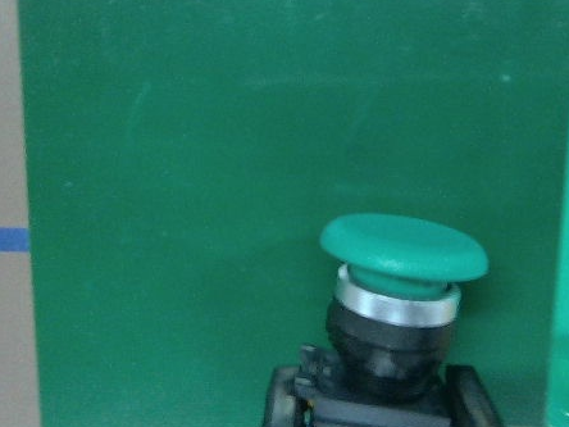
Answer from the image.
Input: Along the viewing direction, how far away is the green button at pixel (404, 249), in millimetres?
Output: Approx. 139mm.
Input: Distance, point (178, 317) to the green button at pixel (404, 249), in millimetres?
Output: Approx. 70mm.
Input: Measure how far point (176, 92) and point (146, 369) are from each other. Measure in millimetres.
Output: Approx. 79mm.
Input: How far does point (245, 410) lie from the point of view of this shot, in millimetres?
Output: Approx. 178mm.
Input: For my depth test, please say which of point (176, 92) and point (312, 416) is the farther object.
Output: Point (176, 92).
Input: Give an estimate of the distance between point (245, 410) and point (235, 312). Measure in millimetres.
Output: Approx. 30mm.
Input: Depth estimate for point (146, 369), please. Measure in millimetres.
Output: Approx. 177mm.
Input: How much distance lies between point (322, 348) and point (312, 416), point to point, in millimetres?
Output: Approx. 20mm.
